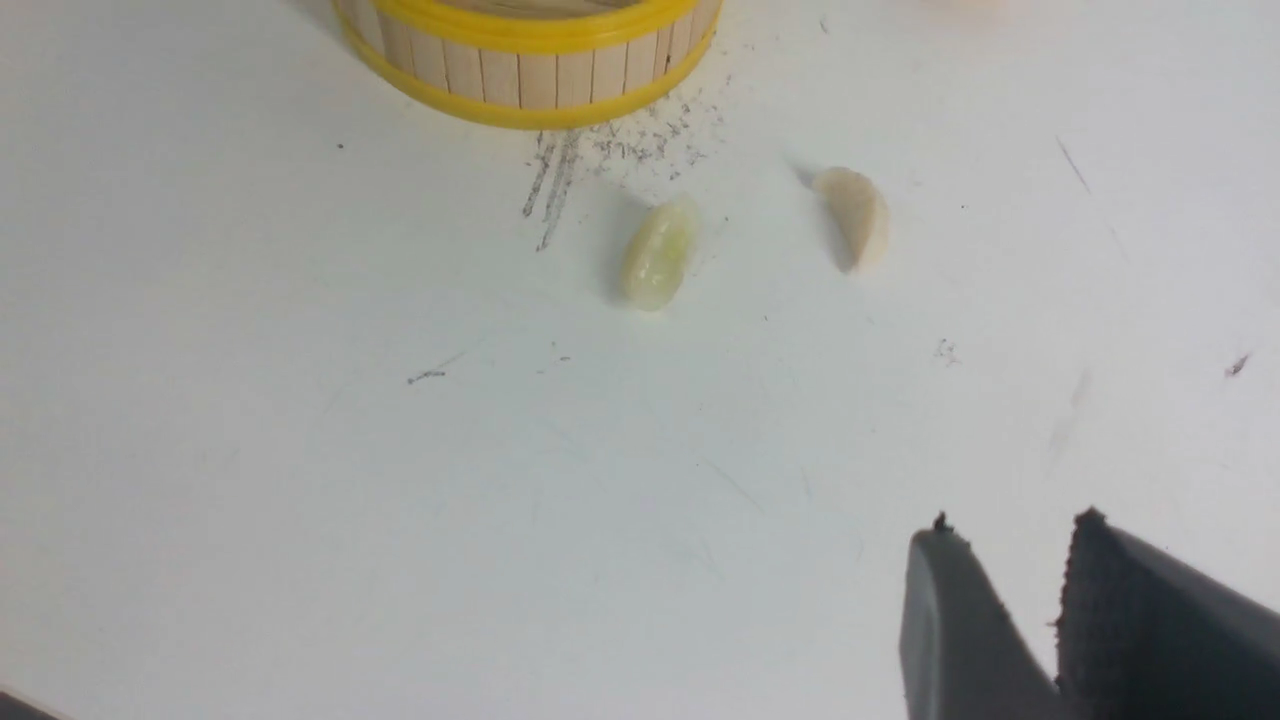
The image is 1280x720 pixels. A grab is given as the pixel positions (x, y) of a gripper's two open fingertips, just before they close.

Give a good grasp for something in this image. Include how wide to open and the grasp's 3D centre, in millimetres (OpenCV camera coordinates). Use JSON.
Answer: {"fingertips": [[606, 250], [701, 280]], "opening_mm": 49, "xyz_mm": [-2, -55, 444]}

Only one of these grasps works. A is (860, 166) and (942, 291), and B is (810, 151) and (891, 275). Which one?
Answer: B

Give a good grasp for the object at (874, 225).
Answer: [[823, 220], [892, 201]]

